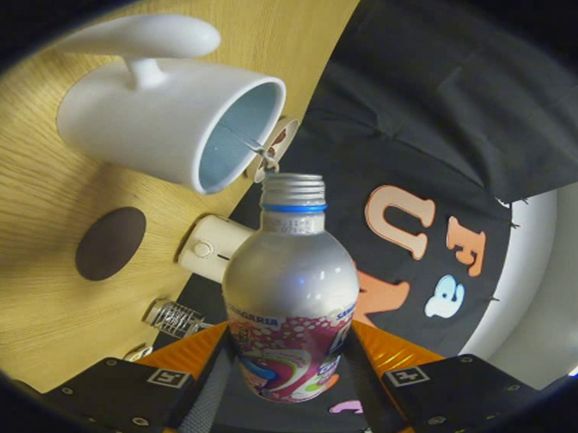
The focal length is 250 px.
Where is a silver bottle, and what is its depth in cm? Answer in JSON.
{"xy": [291, 285], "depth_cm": 9.6}
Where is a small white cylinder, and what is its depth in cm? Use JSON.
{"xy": [211, 248], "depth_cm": 39.2}
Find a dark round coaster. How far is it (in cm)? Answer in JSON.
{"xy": [110, 244], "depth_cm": 20.5}
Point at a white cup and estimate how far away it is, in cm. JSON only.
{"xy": [167, 122], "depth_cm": 7.5}
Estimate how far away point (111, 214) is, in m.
0.19
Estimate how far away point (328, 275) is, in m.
0.10
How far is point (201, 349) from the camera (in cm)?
10.3
